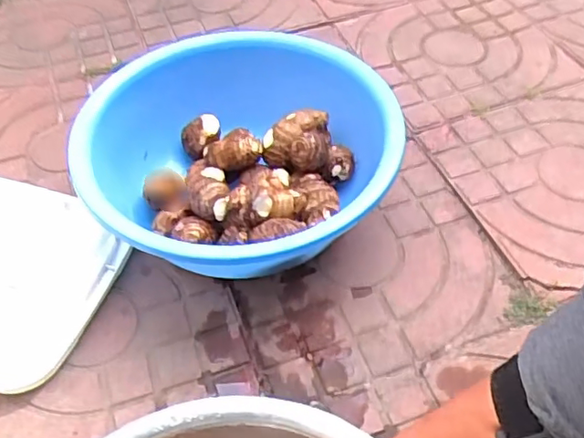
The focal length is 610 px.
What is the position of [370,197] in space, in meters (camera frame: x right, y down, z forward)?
(0.075, -0.021, 0.591)

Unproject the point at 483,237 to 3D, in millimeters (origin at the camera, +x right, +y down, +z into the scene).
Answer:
(221, 22, 708)

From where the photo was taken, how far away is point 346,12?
1.024m

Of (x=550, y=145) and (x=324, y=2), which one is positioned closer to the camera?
(x=550, y=145)

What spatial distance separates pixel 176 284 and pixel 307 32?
1.704ft

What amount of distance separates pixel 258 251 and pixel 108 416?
214mm

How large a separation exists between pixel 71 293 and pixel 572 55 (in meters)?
0.787

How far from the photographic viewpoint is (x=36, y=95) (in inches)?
35.88

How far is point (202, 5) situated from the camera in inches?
41.73

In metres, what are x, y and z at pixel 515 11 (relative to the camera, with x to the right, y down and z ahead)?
(0.367, -0.342, 1.007)

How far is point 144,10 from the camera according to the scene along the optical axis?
1057mm

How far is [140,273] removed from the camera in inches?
26.95

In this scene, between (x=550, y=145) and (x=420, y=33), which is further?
(x=420, y=33)

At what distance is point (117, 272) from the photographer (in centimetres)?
68.0

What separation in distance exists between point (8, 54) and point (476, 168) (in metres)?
0.756

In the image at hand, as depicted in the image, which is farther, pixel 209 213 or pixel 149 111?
pixel 149 111

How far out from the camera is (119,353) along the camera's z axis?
24.70 inches

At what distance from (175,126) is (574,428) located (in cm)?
63.0

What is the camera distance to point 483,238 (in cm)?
70.7

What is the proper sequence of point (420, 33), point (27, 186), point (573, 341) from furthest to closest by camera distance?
point (420, 33), point (27, 186), point (573, 341)

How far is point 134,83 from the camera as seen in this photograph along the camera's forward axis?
74.0 cm

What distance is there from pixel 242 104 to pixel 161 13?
34.7cm

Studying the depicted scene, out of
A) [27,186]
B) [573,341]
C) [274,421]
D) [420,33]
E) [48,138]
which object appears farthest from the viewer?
[420,33]
